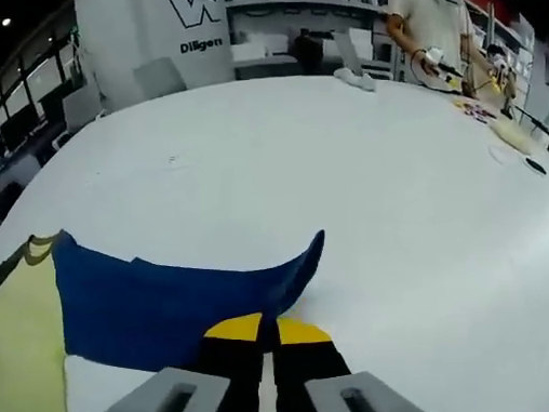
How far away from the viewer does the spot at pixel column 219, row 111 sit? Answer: The camera is separated from the spot at pixel column 219, row 111 by 544 mm.
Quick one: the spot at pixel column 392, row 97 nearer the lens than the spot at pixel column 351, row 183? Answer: Nope
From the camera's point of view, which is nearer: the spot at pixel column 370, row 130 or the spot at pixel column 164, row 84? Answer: When the spot at pixel column 370, row 130 and the spot at pixel column 164, row 84 are compared by distance to the camera, the closer is the spot at pixel column 370, row 130.
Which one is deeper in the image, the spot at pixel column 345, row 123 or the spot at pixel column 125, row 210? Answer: Comparing how far the spot at pixel column 125, row 210 and the spot at pixel column 345, row 123 are from the camera, the farther is the spot at pixel column 345, row 123.
